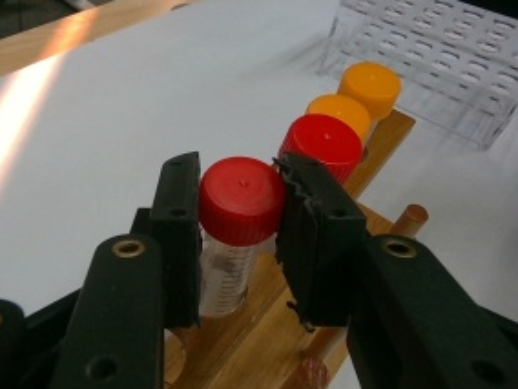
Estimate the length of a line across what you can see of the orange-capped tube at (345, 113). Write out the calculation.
Real span ≈ 1.9 cm
Edge pixels: (315, 98), (369, 126)
Apparent span = √((369 - 315)² + (126 - 98)²) = 61 px
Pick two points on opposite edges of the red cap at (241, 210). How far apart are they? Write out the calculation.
Real span ≈ 2.1 cm
Edge pixels: (241, 157), (241, 245)
Apparent span = 245 - 157 = 88 px
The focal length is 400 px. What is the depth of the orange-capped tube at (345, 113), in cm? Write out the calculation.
Depth = focal length × real span / apparent span = 400 × 1.9 / 61 = 12.5 cm
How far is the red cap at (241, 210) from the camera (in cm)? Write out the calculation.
Depth = focal length × real span / apparent span = 400 × 2.1 / 88 = 9.5 cm
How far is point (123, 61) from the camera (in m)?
0.369
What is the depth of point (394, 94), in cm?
14.0
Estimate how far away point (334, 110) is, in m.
0.127
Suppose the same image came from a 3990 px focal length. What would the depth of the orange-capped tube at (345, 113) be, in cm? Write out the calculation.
Depth = focal length × real span / apparent span = 3990 × 1.9 / 61 = 124.3 cm
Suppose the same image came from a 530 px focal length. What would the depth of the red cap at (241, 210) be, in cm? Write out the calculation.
Depth = focal length × real span / apparent span = 530 × 2.1 / 88 = 12.6 cm
